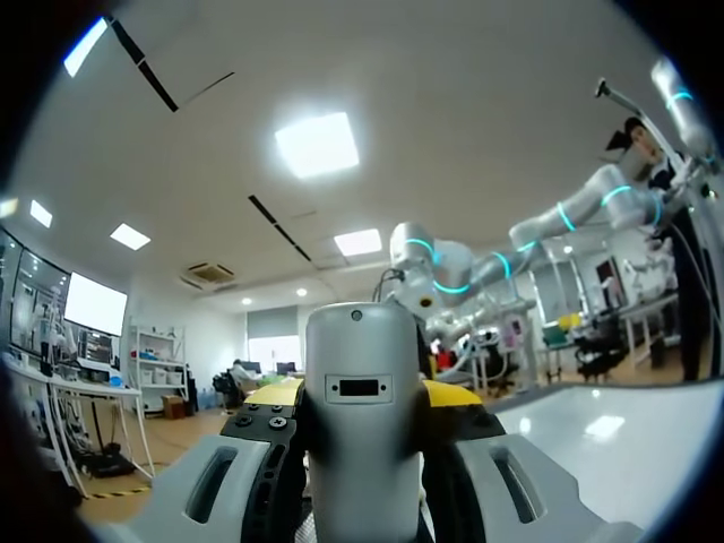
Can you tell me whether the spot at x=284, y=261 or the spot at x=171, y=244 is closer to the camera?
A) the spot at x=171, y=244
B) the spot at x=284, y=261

A)

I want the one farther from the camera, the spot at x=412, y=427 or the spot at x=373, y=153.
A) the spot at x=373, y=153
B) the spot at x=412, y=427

A)

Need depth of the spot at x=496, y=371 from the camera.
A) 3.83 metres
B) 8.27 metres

A)

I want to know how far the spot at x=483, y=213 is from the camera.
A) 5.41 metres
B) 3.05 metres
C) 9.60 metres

B)

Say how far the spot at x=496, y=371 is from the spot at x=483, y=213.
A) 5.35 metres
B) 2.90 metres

B)

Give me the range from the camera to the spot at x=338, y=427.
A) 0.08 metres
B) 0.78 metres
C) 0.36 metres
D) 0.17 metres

A)

